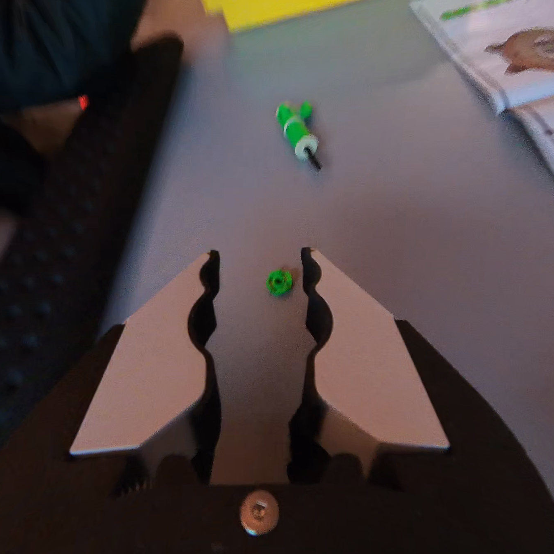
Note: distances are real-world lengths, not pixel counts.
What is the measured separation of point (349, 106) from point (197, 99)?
0.16 meters

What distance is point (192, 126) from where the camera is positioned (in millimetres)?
312

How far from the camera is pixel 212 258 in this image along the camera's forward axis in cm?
12.7

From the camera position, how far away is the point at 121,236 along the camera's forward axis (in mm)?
242

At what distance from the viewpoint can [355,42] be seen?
12.98 inches

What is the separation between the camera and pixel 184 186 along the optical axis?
27.0 cm

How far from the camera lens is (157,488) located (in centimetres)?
5.3

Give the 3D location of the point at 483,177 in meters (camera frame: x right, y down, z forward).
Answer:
(0.130, -0.063, 0.217)

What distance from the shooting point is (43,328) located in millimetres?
195

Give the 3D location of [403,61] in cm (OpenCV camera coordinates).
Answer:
(10.9, -18.8, 29.7)

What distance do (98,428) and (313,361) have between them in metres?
0.05

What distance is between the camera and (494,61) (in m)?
0.27

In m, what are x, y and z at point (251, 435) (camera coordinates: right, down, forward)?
(-0.014, 0.079, 0.164)

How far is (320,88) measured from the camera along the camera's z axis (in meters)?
0.30
